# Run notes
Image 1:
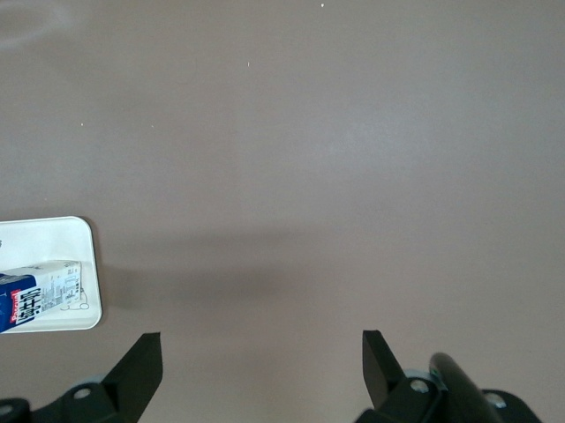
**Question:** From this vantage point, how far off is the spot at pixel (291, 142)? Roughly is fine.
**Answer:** 596 millimeters.

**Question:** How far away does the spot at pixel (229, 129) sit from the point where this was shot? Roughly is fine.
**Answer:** 603 millimeters.

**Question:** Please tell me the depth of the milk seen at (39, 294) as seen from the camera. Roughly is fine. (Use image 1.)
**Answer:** 548 millimeters.

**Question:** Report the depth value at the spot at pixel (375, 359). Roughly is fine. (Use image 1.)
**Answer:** 125 millimeters.

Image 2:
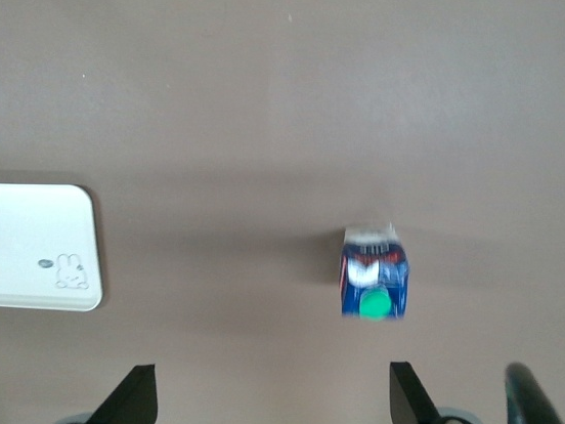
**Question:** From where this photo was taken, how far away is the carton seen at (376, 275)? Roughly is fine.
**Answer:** 403 millimeters.

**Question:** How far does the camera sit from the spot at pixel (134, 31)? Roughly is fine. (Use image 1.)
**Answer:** 599 millimeters.

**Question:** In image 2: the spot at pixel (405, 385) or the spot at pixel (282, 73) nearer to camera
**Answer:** The spot at pixel (405, 385).

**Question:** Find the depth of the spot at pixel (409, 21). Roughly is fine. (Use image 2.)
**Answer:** 536 millimeters.

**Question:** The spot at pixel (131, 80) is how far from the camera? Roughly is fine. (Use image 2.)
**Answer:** 611 millimeters.

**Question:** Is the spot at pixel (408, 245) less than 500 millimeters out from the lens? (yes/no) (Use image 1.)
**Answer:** No.

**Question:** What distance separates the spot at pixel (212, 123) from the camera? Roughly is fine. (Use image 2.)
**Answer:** 605 millimeters.

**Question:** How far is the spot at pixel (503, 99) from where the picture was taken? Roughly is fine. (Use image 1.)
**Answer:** 562 millimeters.

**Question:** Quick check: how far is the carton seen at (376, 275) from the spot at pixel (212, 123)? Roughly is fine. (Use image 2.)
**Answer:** 347 millimeters.

